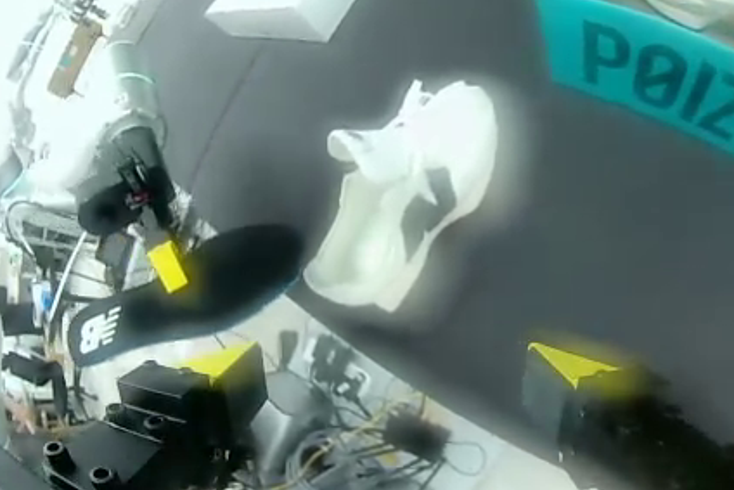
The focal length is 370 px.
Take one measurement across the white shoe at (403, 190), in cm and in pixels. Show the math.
True size: about 24.8 cm
Opposite edges: (382, 307), (422, 89)
Size in pixels = sqrt((422 - 382)^2 + (307 - 89)^2) = 222 px
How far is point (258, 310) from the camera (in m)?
0.282
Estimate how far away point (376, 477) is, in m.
0.926
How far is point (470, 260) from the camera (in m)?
0.404
